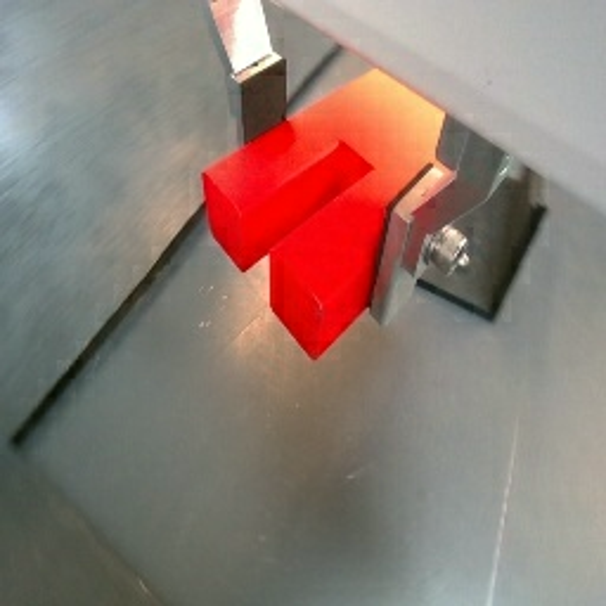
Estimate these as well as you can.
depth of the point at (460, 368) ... 9.2 in
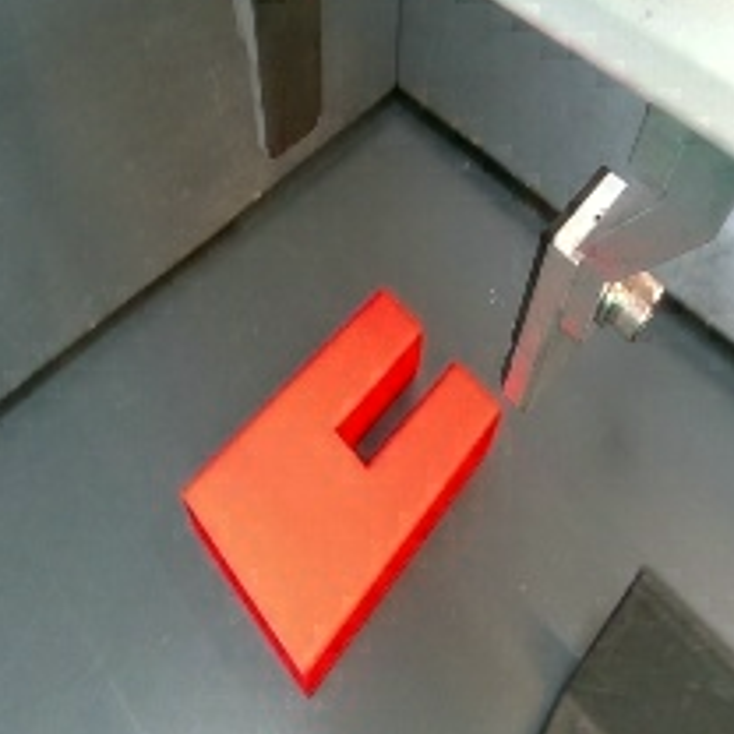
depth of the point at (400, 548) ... 7.3 in
